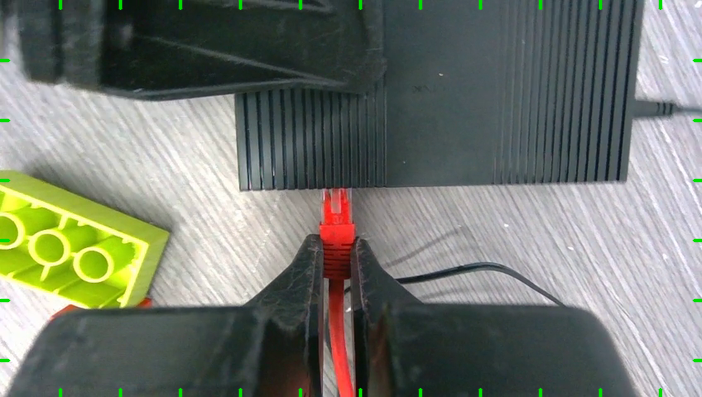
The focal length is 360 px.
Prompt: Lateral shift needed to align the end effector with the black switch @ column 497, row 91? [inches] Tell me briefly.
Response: Roughly 2.1 inches to the right for the black switch @ column 497, row 91.

